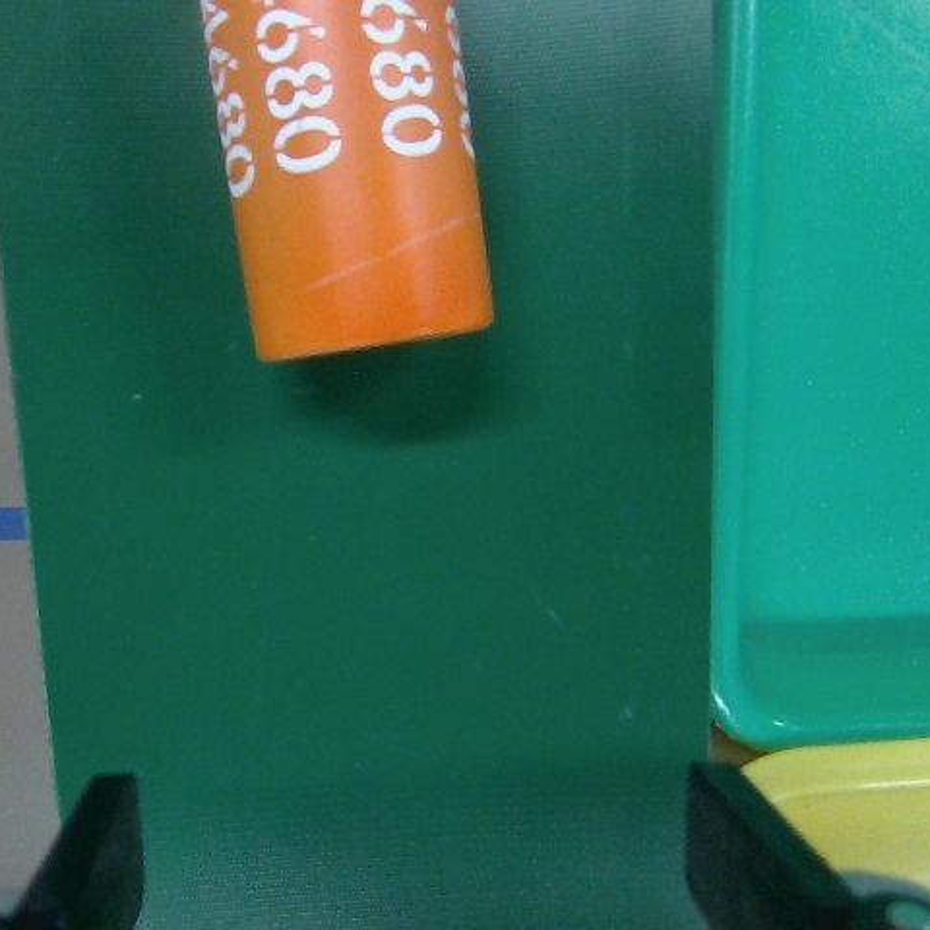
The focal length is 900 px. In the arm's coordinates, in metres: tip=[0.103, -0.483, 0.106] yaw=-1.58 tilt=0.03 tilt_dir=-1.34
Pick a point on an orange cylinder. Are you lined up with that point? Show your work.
Orange cylinder: at (343, 115)
Going straight down, the gripper lands at: (388, 702)
Error right in the picture ≈ -0.008 m
Error up in the picture ≈ 0.118 m
Picture right, in the arm's axes = (cos(yaw), sin(yaw)) = (cos(-1.58), sin(-1.58)) = (-0.009, -1.000)
Picture up, in the arm's axes = (-sin(yaw), cos(yaw)) = (1.000, -0.009)
Move = error right × picture right + error up × picture up = -0.008 × (-0.009, -1.000) + 0.118 × (1.000, -0.009) = (0.118, 0.007) m
New position = tip + move = (0.103, -0.483) + (0.118, 0.007) = (0.221, -0.476) m
Distance to move = √(0.118² + 0.007²) = 0.118 m
Lined up (within 0.02 m)? 0.118 ≥ 0.02, so no
